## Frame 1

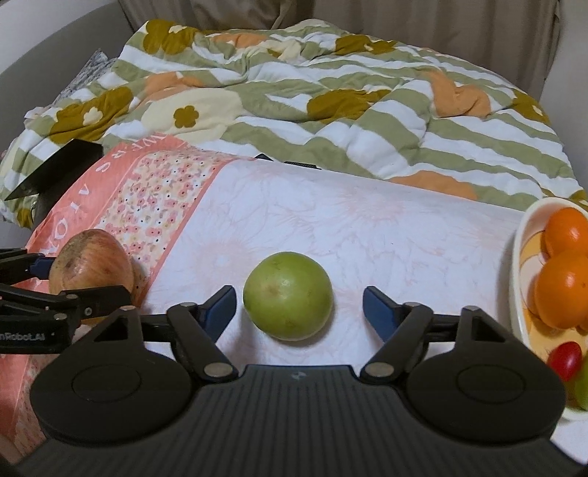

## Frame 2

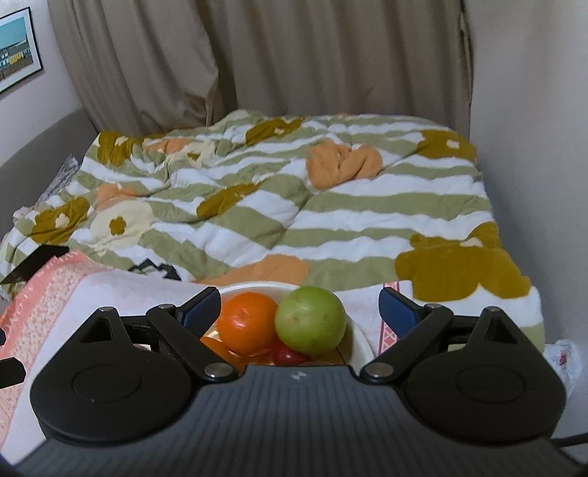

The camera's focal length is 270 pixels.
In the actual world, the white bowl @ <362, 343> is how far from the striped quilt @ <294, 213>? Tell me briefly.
~19.5 inches
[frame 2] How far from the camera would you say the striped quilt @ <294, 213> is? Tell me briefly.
Around 26.2 inches.
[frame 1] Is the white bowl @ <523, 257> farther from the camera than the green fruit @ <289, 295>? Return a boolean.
true
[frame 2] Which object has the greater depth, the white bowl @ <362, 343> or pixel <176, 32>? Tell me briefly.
The more distant is pixel <176, 32>.
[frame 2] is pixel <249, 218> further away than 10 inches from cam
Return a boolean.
true
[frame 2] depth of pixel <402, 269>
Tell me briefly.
The depth is 16.0 inches.
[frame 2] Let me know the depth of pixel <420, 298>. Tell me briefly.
The depth is 13.8 inches.
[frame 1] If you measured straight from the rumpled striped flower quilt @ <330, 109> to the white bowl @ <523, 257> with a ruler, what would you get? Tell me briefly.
Around 20.0 inches, point to point.
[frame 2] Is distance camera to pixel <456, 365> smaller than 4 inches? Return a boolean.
true
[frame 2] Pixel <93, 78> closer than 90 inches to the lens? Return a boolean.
true
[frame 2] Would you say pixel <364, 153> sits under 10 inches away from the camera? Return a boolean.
false
